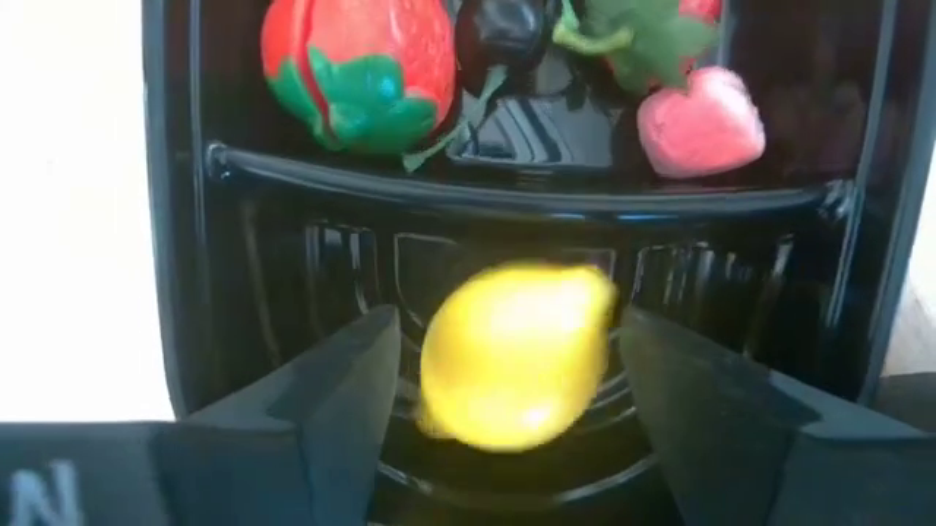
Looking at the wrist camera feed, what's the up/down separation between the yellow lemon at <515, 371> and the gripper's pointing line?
Down by 0.4 centimeters
